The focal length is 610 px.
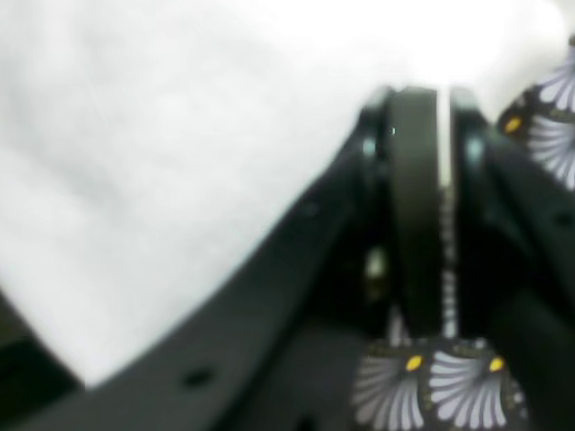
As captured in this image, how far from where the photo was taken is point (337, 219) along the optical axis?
3.38 inches

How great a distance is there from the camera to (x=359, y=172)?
3.76 inches

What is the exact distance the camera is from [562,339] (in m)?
0.07

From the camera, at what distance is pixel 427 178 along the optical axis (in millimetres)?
93

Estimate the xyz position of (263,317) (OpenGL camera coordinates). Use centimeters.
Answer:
(-0.2, -1.1, -7.1)

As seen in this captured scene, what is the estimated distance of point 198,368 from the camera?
0.214ft

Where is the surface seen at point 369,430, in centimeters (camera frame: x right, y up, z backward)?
(2.7, -6.8, -19.7)

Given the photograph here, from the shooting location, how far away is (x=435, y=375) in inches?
7.64

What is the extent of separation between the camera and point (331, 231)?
0.08m

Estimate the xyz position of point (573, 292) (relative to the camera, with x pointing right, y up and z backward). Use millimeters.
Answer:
(32, -9, -64)

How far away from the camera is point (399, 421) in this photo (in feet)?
0.64

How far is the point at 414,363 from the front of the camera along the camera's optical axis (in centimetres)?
19.5
